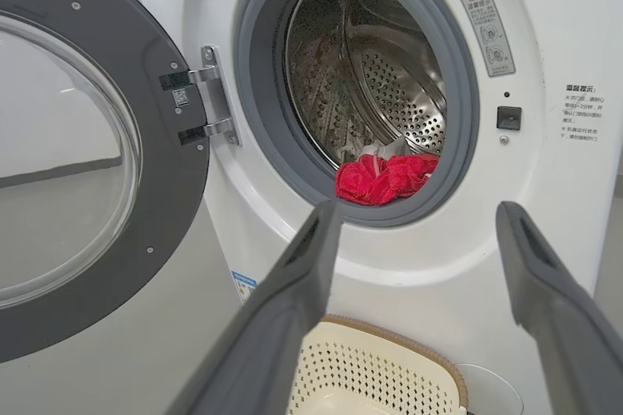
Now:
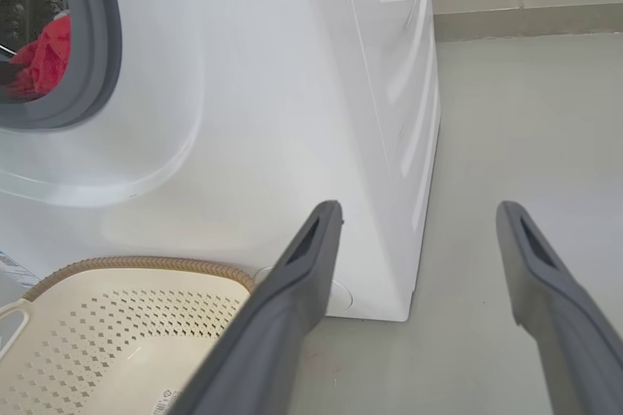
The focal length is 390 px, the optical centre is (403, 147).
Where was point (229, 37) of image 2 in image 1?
[540, 218]
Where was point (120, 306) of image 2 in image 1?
[331, 356]
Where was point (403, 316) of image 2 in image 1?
out of view
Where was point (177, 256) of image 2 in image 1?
[399, 333]
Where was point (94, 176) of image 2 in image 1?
[372, 260]
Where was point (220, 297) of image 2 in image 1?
[416, 375]
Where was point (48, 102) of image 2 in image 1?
[376, 210]
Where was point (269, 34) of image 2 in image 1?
[569, 224]
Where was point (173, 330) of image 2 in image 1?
[362, 390]
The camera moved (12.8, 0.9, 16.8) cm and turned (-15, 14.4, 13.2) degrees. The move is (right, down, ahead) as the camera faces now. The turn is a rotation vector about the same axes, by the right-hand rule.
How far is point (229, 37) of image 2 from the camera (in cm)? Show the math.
In image 1: (540, 218)
Lens distortion: small
Without the rotation = (540, 218) rotated by (15, -14.4, -13.2) degrees = (437, 94)
Parallax in x = 437 − 229 = 208 px
Pixels from centre = 437 − 403 = 34 px
Depth = (focal length × move right − pixels from centre × move ahead) / parallax = (390 × 12.8 − 34 × 16.8) / 208 = (4992 − 571.2) / 208 = 4420.8 / 208 = 21.3 cm
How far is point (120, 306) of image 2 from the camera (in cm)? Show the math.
In image 1: (331, 356)
Lens distortion: too large to triangulate
Depth by eye ≈ 43.1 cm
